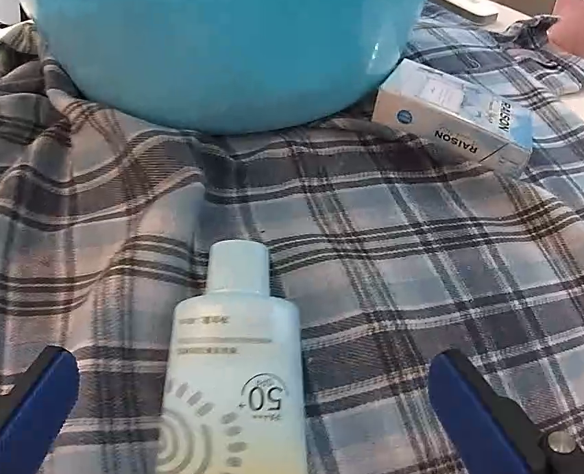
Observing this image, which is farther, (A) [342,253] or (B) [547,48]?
(B) [547,48]

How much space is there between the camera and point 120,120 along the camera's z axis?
18.4 centimetres

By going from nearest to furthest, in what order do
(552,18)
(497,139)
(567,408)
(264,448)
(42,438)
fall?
(42,438)
(264,448)
(567,408)
(497,139)
(552,18)

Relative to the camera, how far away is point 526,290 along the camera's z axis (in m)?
0.169

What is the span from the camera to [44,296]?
15.5cm

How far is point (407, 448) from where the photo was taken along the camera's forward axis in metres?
0.128

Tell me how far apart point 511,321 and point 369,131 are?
0.120 meters

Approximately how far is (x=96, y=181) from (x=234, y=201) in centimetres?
6.9

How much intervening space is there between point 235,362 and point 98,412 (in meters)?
0.053

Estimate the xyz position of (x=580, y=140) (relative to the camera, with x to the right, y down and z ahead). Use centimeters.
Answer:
(20.2, -6.5, 23.7)

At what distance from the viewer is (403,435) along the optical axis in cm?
13.1

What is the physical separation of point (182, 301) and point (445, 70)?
0.784ft

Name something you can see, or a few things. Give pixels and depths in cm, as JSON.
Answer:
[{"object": "smooth flat sunscreen bottle", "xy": [230, 415], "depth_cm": 11.9}]

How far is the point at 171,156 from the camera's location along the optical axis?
0.175m

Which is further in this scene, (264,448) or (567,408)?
(567,408)

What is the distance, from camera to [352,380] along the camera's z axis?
143 millimetres

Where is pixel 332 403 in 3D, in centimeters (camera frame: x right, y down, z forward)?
(1.5, 5.8, 13.8)

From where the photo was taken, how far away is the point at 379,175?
20.7cm
